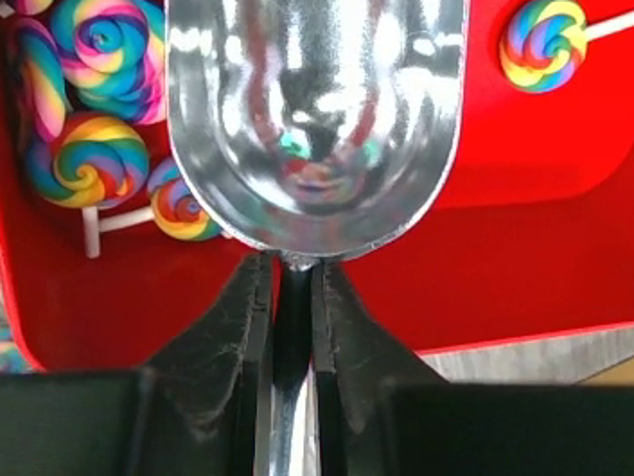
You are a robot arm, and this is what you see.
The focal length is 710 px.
**Question:** How far from the camera would you say the spot at pixel <625, 162> is? Tell me briefly.
**Answer:** Approximately 22.7 centimetres.

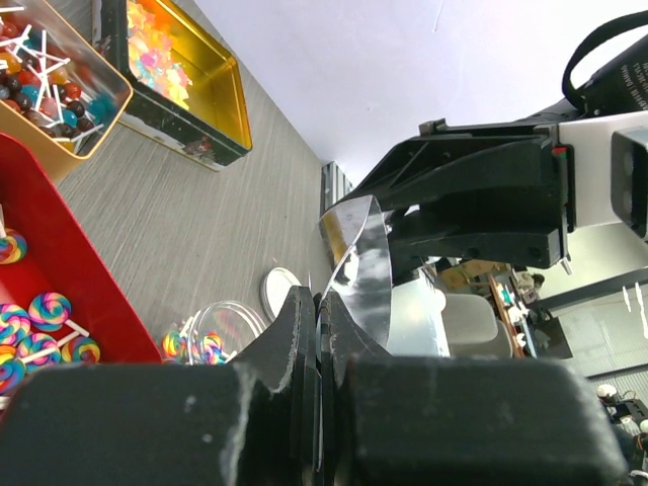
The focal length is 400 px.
**Question:** How far from the camera would you say the spot at pixel <95, 117> is? Tell me briefly.
**Answer:** Approximately 34.6 centimetres.

